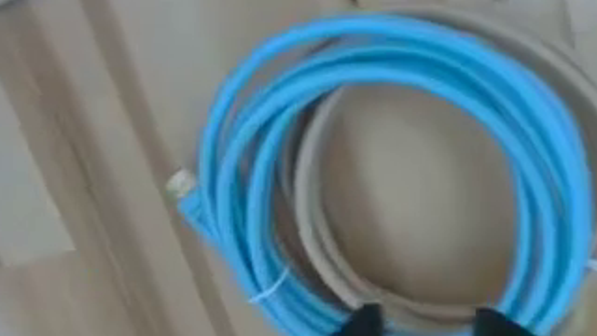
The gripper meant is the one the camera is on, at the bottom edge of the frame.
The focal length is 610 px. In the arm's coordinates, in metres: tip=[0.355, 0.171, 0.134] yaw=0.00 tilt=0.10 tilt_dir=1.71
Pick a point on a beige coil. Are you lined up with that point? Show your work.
Beige coil: at (336, 213)
Where the gripper would land: (405, 181)
Gap right in the image: about -0.028 m
Gap up in the image: about -0.014 m
Image right, in the arm's axes = (cos(yaw), sin(yaw)) = (cos(0.00), sin(0.00)) = (1.000, 0.000)
Image up, in the arm's axes = (-sin(yaw), cos(yaw)) = (0.000, 1.000)
Move = gap right * image right + gap up * image up = -0.028 * (1.000, 0.000) + (-0.014) * (0.000, 1.000) = (-0.028, -0.014) m
New position = tip + move = (0.355, 0.171) + (-0.028, -0.014) = (0.327, 0.157) m
Distance to move = sqrt((-0.028)^2 + (-0.014)^2) = 0.031 m
Lined up (within 0.02 m)? 0.031 >= 0.02, so no
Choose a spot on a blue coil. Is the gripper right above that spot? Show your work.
Blue coil: at (400, 189)
Where the gripper would land: (405, 181)
Gap right in the image: about -0.002 m
Gap up in the image: about -0.003 m
Image right, in the arm's axes = (cos(yaw), sin(yaw)) = (cos(0.00), sin(0.00)) = (1.000, 0.000)
Image up, in the arm's axes = (-sin(yaw), cos(yaw)) = (0.000, 1.000)
Move = gap right * image right + gap up * image up = -0.002 * (1.000, 0.000) + (-0.003) * (0.000, 1.000) = (-0.002, -0.003) m
New position = tip + move = (0.355, 0.171) + (-0.002, -0.003) = (0.353, 0.168) m
Distance to move = sqrt((-0.002)^2 + (-0.003)^2) = 0.004 m
Lined up (within 0.02 m)? 0.004 < 0.02, so yes
